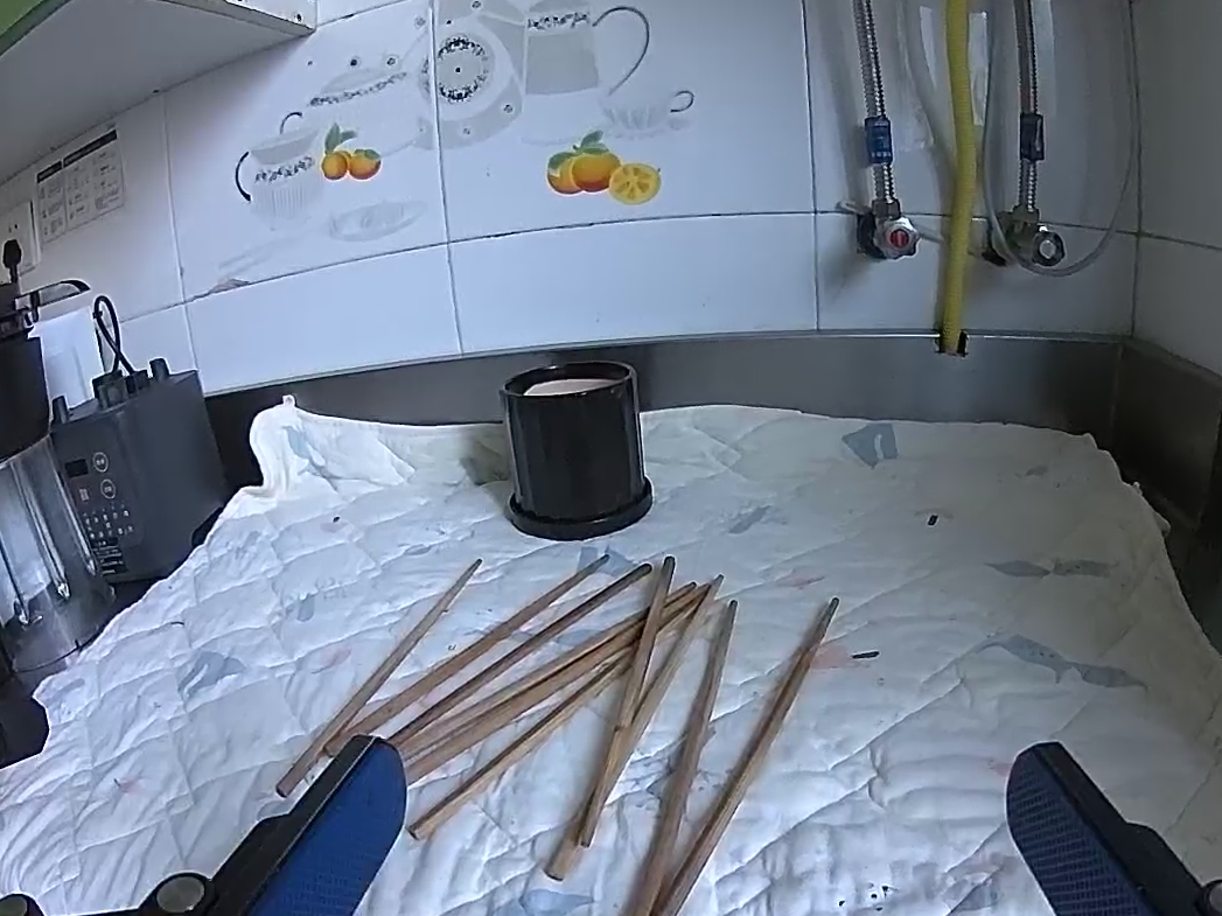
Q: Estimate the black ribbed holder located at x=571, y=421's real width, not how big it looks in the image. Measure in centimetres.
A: To grasp the black ribbed holder located at x=571, y=421, the gripper must open about 9.6 cm.
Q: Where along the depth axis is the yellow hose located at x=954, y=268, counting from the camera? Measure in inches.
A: From the lens, the yellow hose located at x=954, y=268 is about 23.0 in away.
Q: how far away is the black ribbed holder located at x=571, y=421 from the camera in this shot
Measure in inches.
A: The depth of the black ribbed holder located at x=571, y=421 is 19.6 in.
